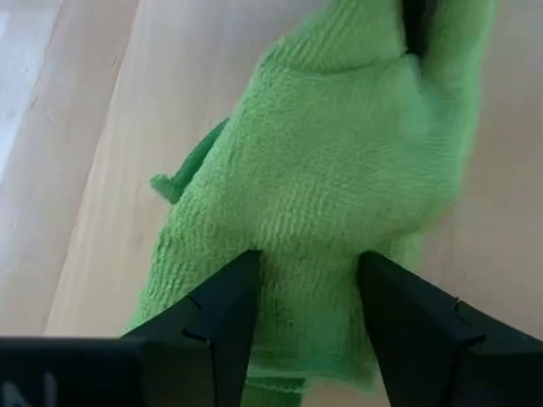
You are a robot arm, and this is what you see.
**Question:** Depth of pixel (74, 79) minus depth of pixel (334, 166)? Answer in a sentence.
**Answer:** The difference in camera distance, pixel (74, 79) minus pixel (334, 166), is 6.6cm.

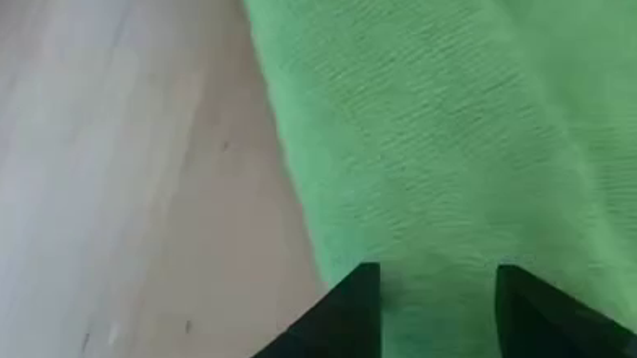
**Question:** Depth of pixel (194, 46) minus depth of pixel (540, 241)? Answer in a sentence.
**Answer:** The difference in camera distance, pixel (194, 46) minus pixel (540, 241), is 3.4cm.

